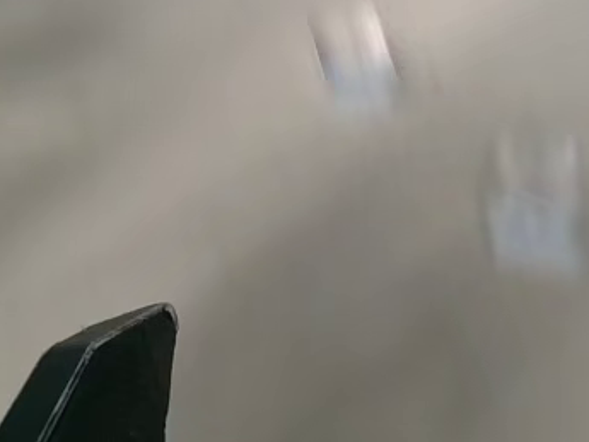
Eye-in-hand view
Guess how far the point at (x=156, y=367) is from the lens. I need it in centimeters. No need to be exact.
It's roughly 9 cm from the lens.
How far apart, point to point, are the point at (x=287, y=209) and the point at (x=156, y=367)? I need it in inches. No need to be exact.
I'd say 6 in.
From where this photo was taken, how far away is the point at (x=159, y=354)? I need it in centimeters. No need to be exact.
I'd estimate 10 cm.
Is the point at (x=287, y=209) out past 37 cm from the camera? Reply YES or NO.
NO.
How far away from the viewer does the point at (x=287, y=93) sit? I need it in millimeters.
About 290 mm from the camera.
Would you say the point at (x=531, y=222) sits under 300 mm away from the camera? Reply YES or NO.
YES.
